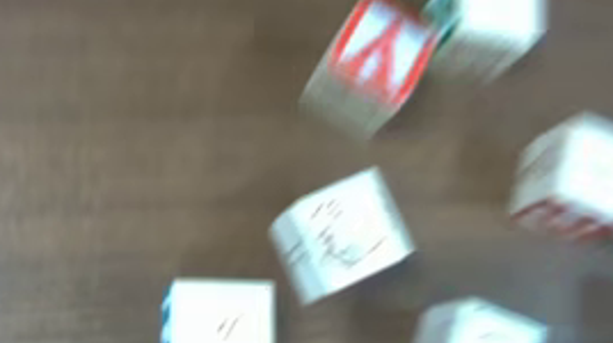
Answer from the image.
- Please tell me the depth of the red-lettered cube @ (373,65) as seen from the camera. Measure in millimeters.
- about 240 millimeters
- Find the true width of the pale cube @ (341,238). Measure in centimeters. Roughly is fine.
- about 4 centimeters
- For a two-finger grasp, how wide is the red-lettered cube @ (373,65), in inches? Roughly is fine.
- about 1 inch
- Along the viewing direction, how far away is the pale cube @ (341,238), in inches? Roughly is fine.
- about 9 inches
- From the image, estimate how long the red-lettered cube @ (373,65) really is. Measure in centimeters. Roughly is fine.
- about 4 centimeters
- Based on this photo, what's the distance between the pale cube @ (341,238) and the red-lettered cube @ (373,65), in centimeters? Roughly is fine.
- about 6 centimeters
